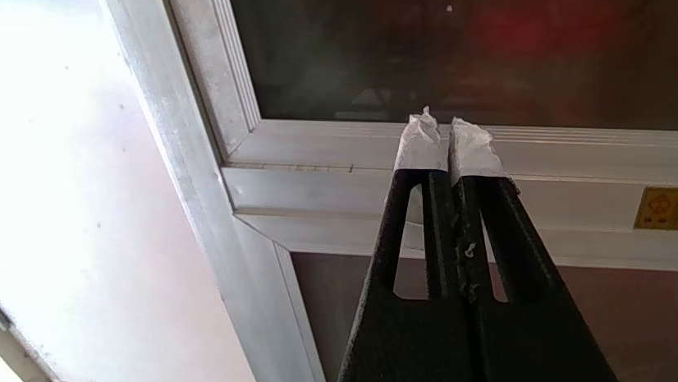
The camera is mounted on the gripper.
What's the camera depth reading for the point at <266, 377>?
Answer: Maybe 54.0 centimeters.
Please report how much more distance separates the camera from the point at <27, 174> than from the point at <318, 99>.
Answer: The point at <27, 174> is farther by 42.7 centimeters.
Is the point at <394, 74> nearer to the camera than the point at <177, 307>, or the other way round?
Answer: The point at <394, 74> sits closer.
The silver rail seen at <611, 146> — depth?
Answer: I'd estimate 29.5 centimeters.
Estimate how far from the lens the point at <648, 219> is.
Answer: That's 30.8 centimeters.
